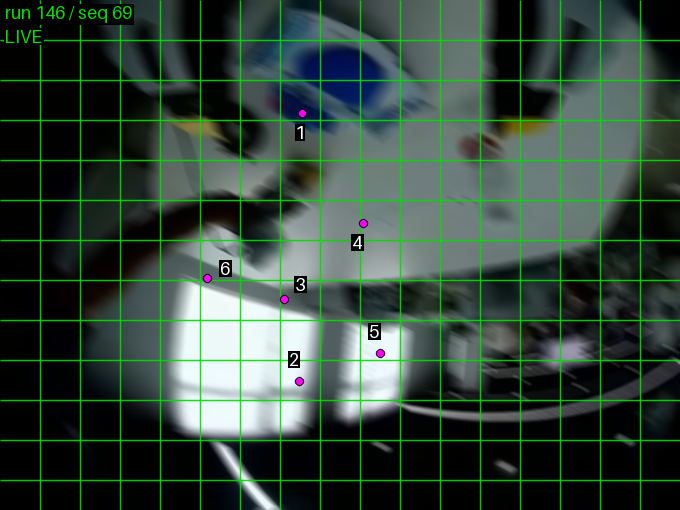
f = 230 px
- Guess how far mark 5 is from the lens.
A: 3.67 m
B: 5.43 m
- A
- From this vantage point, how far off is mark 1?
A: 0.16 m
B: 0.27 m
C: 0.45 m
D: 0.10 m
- B
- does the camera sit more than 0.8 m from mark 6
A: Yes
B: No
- A
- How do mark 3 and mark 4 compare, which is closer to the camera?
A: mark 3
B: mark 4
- B
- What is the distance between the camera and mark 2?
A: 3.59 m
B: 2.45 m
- B
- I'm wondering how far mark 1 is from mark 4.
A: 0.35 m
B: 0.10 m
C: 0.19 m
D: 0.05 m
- A
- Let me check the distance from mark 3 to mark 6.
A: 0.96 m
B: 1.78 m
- A
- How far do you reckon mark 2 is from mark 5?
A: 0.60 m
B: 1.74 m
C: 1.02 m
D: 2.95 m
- B
